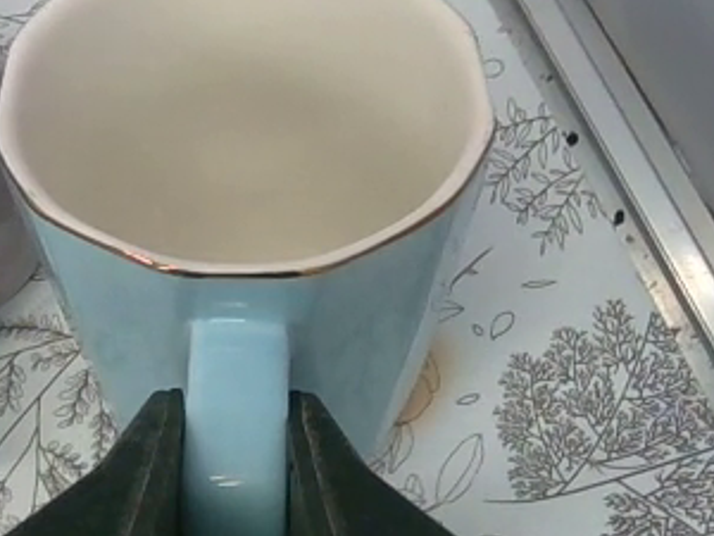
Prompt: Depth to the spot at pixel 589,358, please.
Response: That's 0.255 meters.

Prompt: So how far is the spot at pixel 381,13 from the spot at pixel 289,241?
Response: That's roughly 0.044 meters.

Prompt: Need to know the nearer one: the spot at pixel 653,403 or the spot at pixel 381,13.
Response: The spot at pixel 381,13, it seems.

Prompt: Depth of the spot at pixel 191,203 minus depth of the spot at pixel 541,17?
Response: Looks like -0.115 meters.

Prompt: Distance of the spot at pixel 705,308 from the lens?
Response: I'd say 0.264 meters.

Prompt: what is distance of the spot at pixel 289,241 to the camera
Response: It's 0.176 meters away.

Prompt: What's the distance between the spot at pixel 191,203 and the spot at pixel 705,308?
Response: Roughly 0.156 meters in a straight line.

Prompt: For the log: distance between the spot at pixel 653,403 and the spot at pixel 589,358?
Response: Looks like 0.020 meters.

